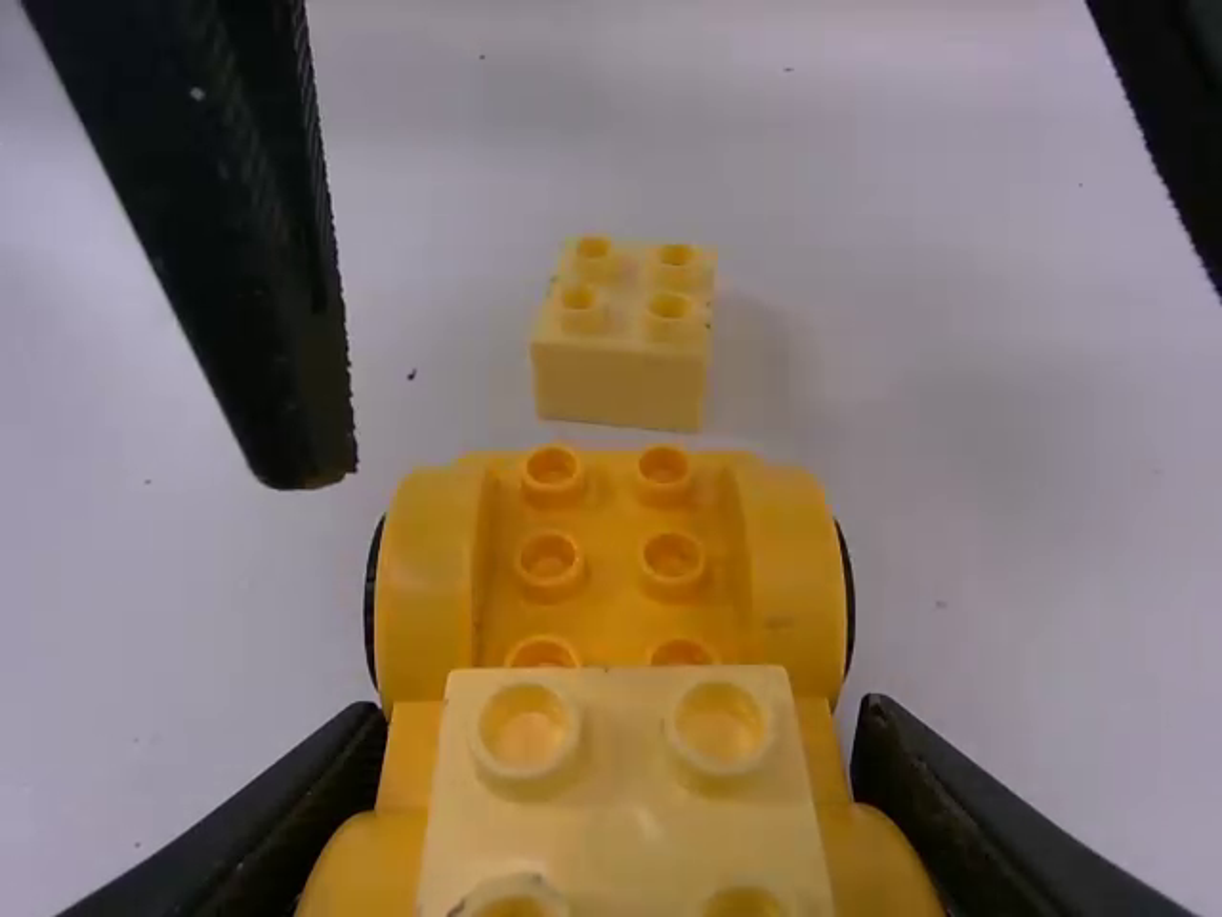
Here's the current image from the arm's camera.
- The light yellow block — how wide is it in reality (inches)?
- roughly 1.3 in
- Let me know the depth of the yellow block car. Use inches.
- roughly 3.8 in
